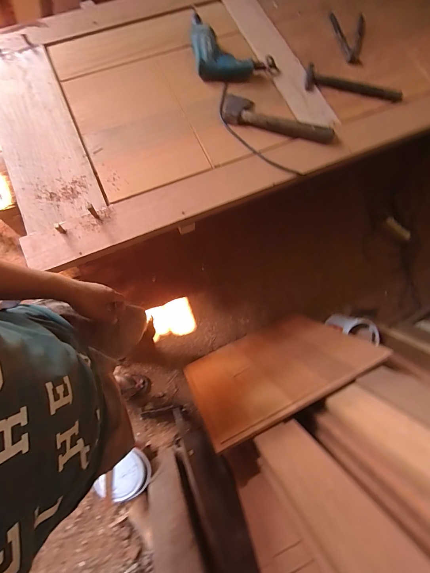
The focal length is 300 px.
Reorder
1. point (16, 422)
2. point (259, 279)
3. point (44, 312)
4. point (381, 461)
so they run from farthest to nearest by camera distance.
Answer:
point (259, 279) → point (381, 461) → point (44, 312) → point (16, 422)

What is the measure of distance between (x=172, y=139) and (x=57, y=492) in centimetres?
81.5

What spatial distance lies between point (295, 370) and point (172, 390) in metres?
0.622

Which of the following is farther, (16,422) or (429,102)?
(429,102)

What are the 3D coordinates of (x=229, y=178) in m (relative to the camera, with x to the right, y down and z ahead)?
(0.040, -0.289, 0.792)

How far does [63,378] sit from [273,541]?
0.653 meters

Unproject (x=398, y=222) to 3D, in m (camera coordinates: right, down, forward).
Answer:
(0.990, -0.346, 1.602)

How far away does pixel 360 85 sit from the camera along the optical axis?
0.887 meters

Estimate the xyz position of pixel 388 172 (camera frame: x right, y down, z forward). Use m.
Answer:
(0.901, -0.591, 1.539)

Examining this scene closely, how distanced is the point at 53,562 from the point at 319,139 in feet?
5.944

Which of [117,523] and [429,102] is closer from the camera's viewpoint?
[429,102]

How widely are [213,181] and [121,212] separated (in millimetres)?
253

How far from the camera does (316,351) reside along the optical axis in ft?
3.595

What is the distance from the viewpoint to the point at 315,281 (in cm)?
165.6

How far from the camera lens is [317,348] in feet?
3.668

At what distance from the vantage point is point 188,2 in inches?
38.02

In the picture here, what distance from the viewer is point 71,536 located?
1.214 metres

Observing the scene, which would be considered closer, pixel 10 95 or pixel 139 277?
pixel 10 95

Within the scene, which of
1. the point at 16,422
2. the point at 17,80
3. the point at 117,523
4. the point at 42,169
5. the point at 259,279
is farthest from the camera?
the point at 259,279

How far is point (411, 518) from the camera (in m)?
0.572

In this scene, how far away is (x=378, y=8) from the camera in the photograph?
3.190ft

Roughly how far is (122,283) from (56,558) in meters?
1.164

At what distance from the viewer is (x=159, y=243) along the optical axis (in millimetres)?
1559
